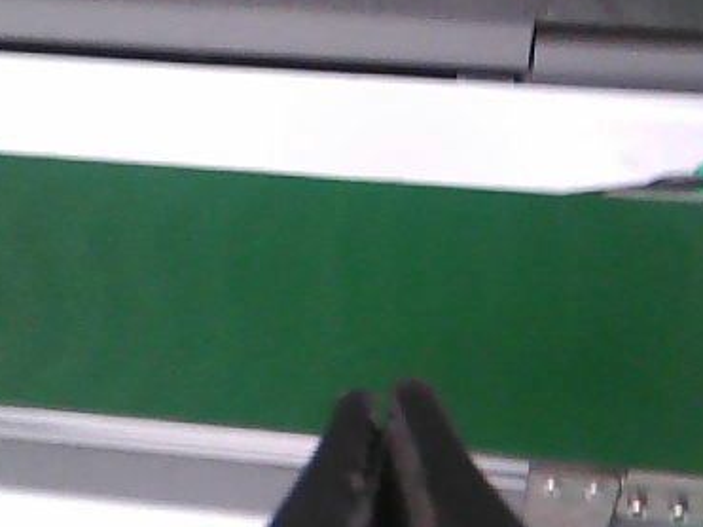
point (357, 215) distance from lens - 17.4 in
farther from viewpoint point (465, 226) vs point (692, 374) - point (465, 226)
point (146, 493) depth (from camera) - 17.0 in
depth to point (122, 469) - 17.3 in
